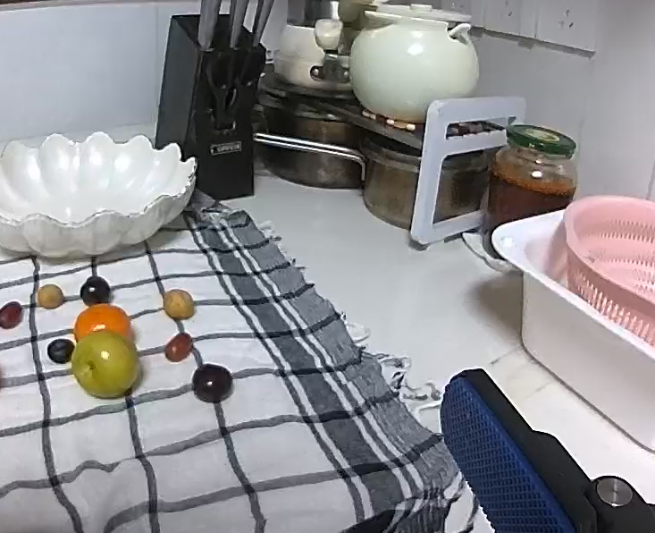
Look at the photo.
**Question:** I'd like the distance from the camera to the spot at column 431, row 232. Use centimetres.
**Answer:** The depth is 62.0cm.

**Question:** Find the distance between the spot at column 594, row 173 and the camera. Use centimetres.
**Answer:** The spot at column 594, row 173 sits about 62.0cm away.

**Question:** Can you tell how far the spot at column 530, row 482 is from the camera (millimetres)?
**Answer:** I'd say 83mm.

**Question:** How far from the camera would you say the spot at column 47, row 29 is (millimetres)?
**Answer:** That's 629mm.

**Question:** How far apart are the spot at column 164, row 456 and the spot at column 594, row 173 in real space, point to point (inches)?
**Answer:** Roughly 22.4in.

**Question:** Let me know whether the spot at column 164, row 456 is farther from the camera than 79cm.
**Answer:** nope

